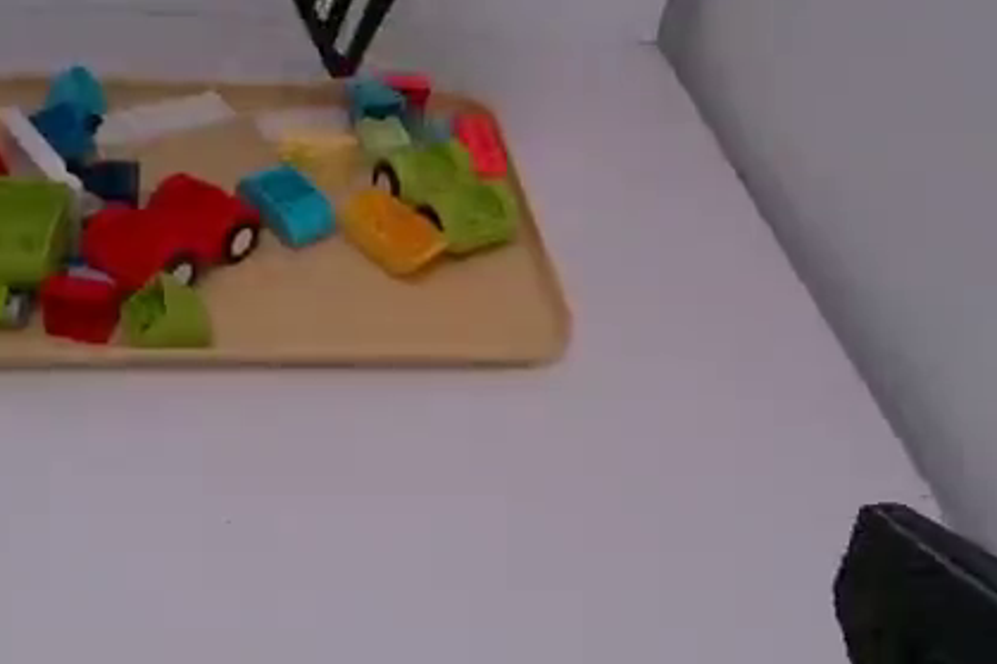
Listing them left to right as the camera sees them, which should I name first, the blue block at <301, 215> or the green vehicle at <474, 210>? the blue block
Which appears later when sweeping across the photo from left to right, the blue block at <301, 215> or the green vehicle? the green vehicle
